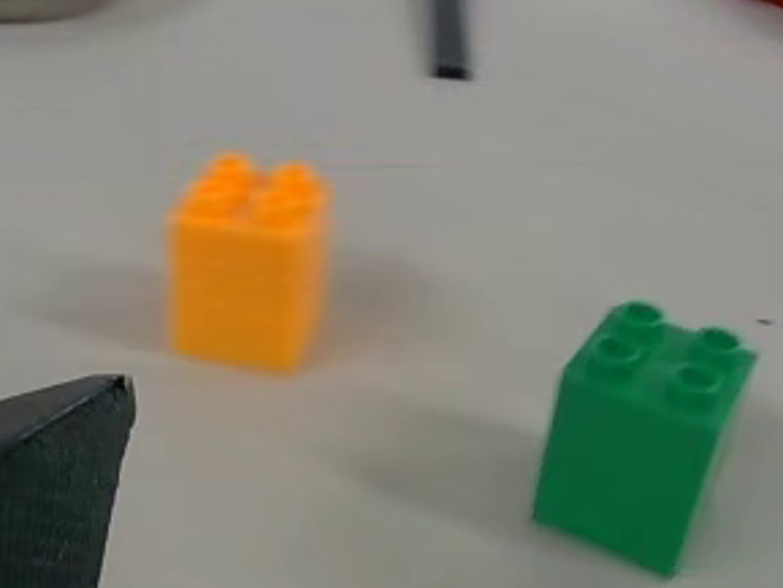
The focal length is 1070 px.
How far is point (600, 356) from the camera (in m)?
0.204
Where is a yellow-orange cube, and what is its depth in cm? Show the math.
Location: (250, 228)
Opposite edges: (241, 365), (252, 162)
Span in the image = sqrt((252 - 241)**2 + (365 - 162)**2) = 203 px
Real span ~ 5.0 cm
Distance = focal length * real span / span in the image = 1070 * 5.0 / 203 = 26.4 cm
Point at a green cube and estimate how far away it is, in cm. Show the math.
Location: (648, 391)
Opposite edges: (595, 542), (674, 326)
Span in the image = sqrt((674 - 595)**2 + (542 - 326)**2) = 230 px
Real span ~ 4.7 cm
Distance = focal length * real span / span in the image = 1070 * 4.7 / 230 = 21.9 cm
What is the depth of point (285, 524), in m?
0.211
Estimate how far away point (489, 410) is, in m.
0.251
